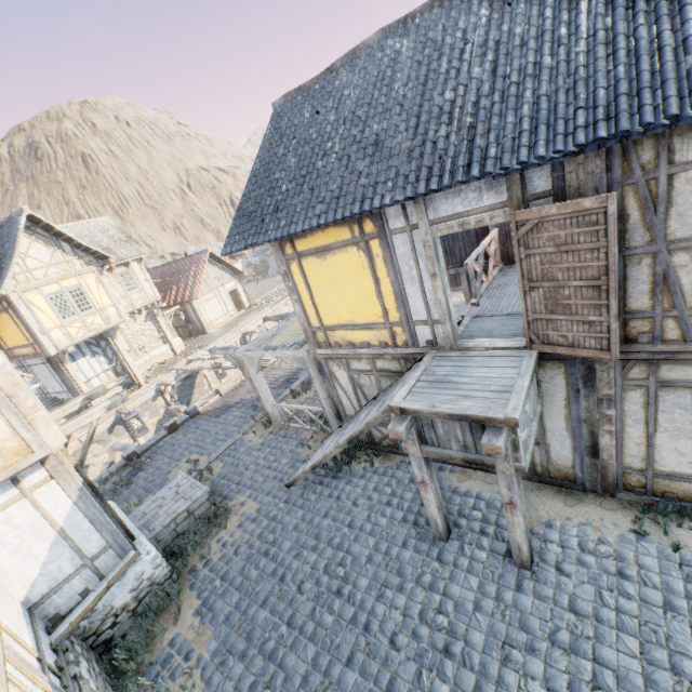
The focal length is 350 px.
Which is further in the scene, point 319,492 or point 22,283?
point 22,283

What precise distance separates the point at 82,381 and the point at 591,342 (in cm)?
2146

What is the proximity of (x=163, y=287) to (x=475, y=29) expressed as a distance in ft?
96.6

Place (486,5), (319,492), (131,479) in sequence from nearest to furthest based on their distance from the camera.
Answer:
(486,5)
(319,492)
(131,479)

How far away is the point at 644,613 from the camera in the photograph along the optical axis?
15.3ft

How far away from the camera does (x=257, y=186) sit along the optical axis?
800 cm

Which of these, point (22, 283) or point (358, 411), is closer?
point (358, 411)

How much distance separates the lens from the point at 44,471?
19.5ft

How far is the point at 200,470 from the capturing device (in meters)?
10.7

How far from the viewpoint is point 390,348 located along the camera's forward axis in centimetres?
730

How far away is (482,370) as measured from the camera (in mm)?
5594

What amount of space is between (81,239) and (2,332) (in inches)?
295

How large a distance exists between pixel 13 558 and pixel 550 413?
9.36 meters

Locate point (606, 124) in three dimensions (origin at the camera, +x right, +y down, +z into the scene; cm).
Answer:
(276, -235, 367)

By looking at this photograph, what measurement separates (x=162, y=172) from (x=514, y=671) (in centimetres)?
9725

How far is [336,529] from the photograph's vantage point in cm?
740

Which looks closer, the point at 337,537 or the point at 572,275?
the point at 572,275

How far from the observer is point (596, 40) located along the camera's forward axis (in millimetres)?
4070

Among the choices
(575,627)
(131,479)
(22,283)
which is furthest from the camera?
(22,283)

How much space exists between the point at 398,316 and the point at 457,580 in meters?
4.70

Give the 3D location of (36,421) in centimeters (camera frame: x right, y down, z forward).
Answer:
(-489, 119, 546)

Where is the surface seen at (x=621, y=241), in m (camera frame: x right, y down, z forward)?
(3.52, -1.34, 4.43)

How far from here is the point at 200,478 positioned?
1058cm
